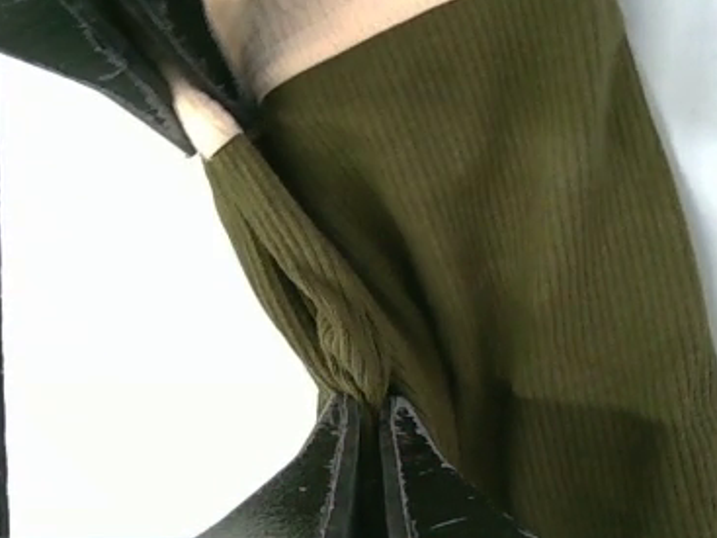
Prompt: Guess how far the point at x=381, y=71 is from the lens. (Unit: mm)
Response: The depth is 156 millimetres.

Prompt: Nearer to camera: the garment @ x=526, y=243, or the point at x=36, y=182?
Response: The garment @ x=526, y=243 is in front.

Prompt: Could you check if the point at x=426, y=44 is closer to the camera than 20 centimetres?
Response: Yes

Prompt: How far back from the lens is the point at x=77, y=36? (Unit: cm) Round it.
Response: Roughly 12 centimetres from the viewpoint.

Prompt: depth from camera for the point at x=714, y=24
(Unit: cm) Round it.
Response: The point at x=714, y=24 sits about 15 centimetres away.

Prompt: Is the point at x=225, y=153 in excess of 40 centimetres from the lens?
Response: No

